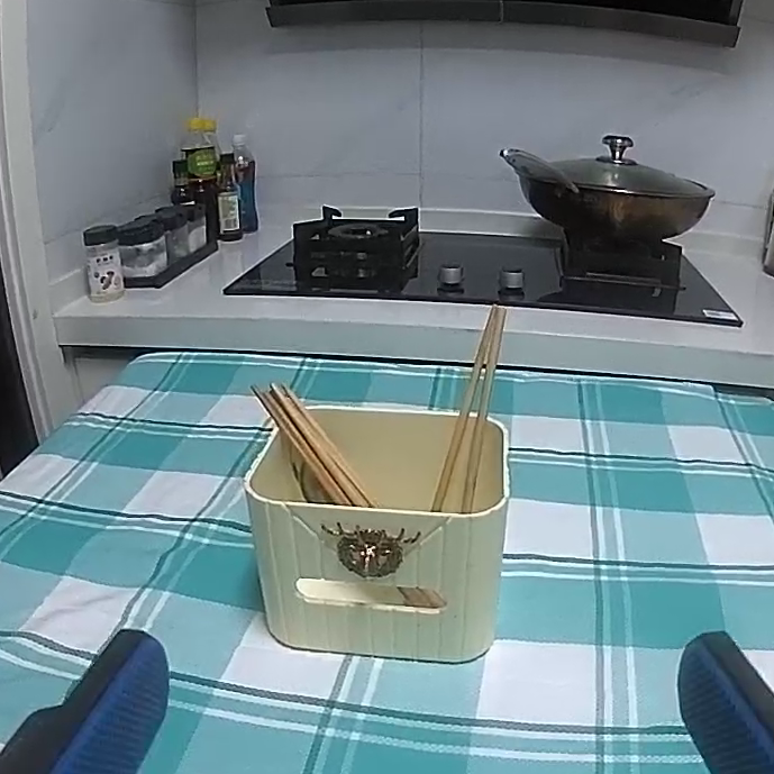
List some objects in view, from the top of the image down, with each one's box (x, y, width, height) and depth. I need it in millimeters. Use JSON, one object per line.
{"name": "black gas stove", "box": [226, 208, 517, 119], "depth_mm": 1067}
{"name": "cream plastic box", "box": [245, 407, 264, 255], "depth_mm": 418}

